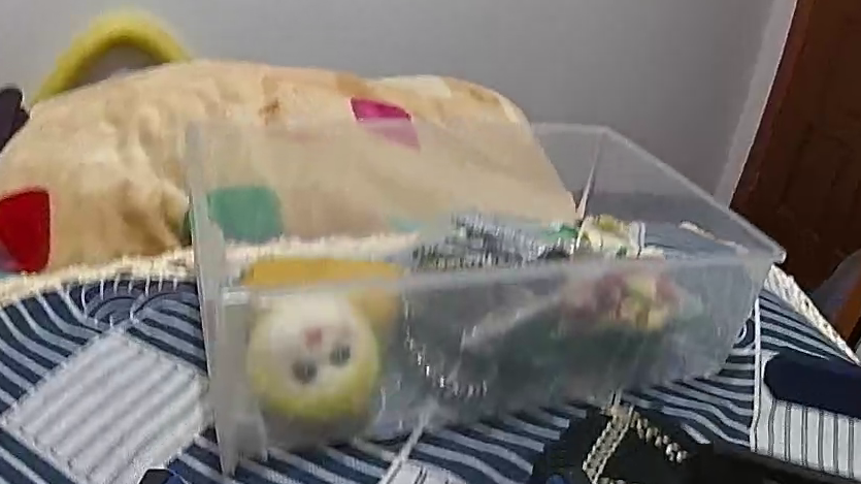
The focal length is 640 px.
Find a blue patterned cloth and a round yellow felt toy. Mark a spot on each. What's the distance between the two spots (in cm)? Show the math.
Blue patterned cloth: pixel (3, 436), depth ≈ 22.2 cm
Round yellow felt toy: pixel (312, 352), depth ≈ 20.1 cm
Gap across the image ≈ 13.4 cm
Depth gap = 22.2 - 20.1 = 2.1 cm
Distance = √(gap across the image² + depth gap²) = √(13.4² + 2.1²) = 13.6 cm
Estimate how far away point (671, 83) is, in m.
1.846
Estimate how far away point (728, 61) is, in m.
1.855
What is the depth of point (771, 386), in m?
0.180
